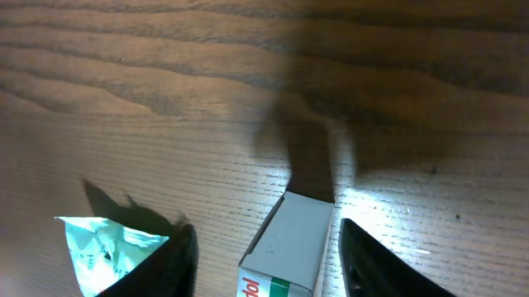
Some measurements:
**Question:** How should I move — left/right, up/down — so the gripper aims at the pale green packet at 111,247 (centimeters)? Reply in plain English.
**Answer:** For a straight-on approach to the pale green packet at 111,247, shift the end effector 8.8 centimetres to the left and 4.7 centimetres down.

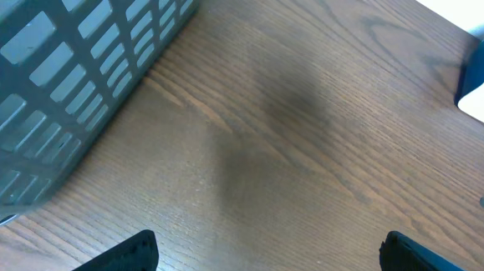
**Question:** How should I move — left/right, up/down — so the gripper aims at the grey basket at 80,46 (centimeters)? Reply in plain English.
**Answer:** For a straight-on approach to the grey basket at 80,46, shift the end effector 10.8 centimetres to the left and 5.8 centimetres up.

